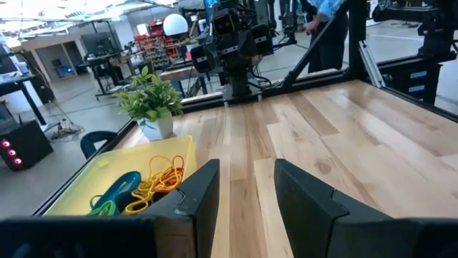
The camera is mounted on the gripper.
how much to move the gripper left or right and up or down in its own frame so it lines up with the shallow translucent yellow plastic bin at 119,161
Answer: Left: 0.222 m and down: 0.149 m.
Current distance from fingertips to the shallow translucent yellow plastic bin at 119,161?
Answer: 0.398 m.
